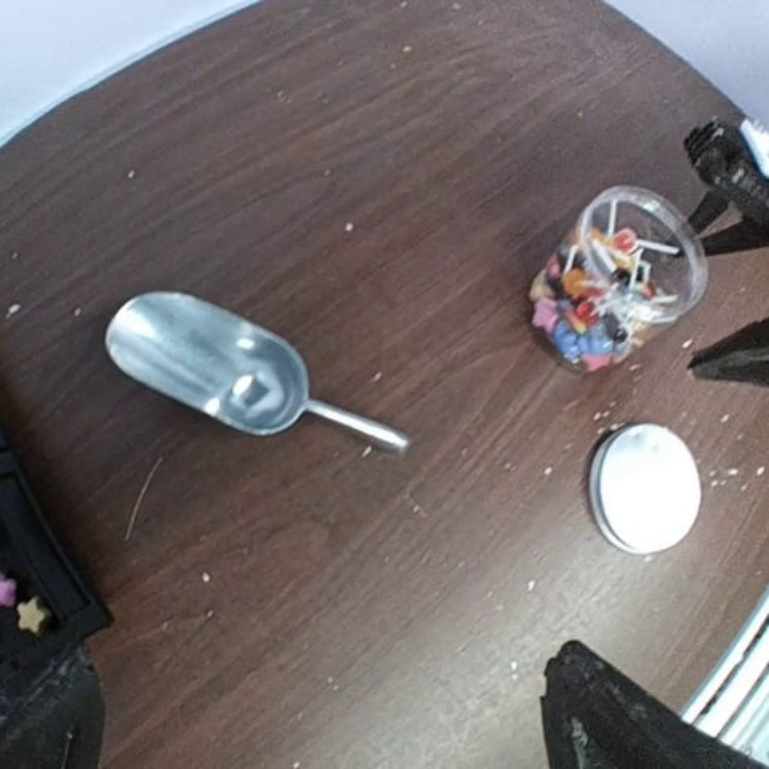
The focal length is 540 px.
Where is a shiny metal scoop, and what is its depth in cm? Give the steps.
Pixel: (177, 343)
Edges: (117, 313), (386, 447)
Span in pixels = √((386 - 117)² + (447 - 313)²) = 301 px
True span ≈ 17.6 cm
Distance from the camera = focal length × true span / span in pixels = 540 × 17.6 / 301 = 31.6 cm
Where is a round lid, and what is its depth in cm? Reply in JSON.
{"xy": [646, 484], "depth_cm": 30.2}
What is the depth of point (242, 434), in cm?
32.5
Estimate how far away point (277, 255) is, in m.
0.361
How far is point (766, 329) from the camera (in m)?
0.203
